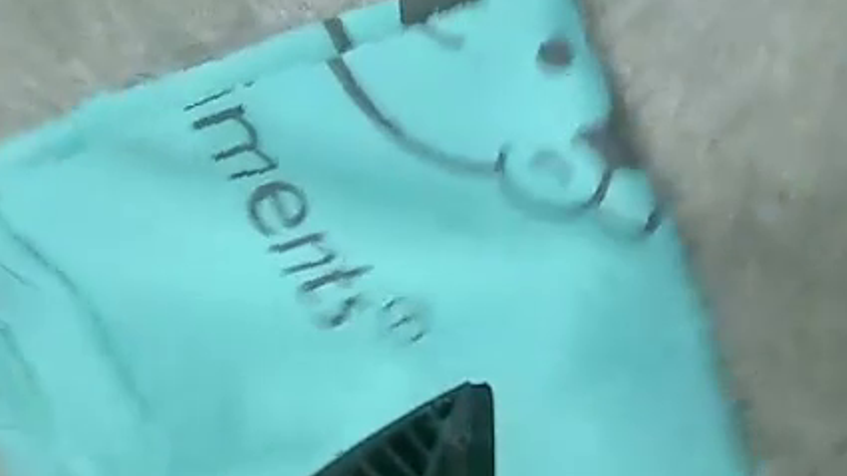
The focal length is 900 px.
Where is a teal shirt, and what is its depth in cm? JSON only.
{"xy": [357, 285], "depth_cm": 23.5}
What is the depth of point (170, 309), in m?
0.228
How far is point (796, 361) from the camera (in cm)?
25.7
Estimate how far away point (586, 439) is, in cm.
24.7
